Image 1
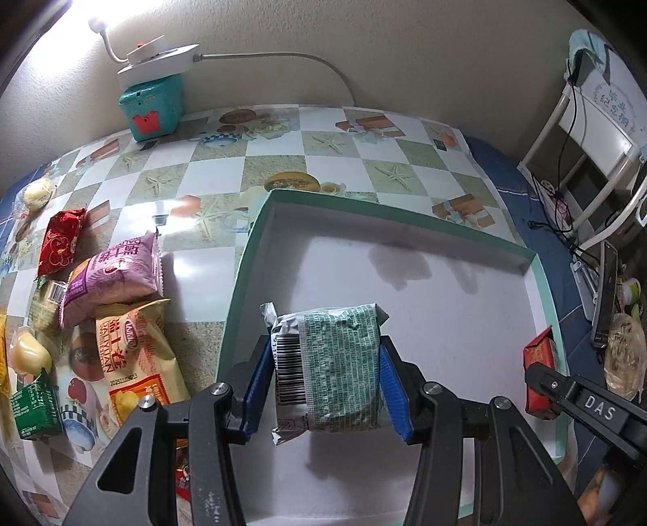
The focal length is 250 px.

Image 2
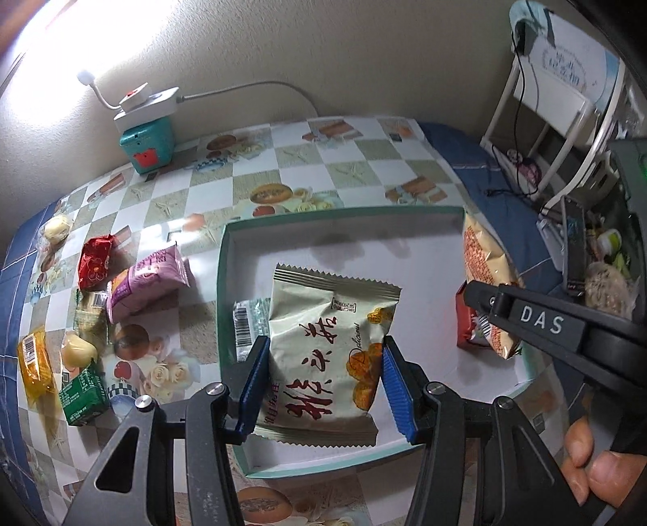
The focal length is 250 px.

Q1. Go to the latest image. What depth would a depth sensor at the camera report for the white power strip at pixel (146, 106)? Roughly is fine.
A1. about 225 mm

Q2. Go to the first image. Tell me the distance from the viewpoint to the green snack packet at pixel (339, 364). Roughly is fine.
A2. about 103 mm

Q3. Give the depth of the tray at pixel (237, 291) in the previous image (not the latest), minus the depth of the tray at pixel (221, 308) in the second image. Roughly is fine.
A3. -46 mm

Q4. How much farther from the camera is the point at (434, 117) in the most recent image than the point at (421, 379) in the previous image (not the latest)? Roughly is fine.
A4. 356 mm

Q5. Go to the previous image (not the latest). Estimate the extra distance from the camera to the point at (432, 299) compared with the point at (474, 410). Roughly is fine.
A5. about 120 mm

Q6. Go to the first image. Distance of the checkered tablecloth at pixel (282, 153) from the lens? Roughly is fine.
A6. about 248 mm

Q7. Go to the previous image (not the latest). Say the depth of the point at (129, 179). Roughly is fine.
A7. about 208 mm

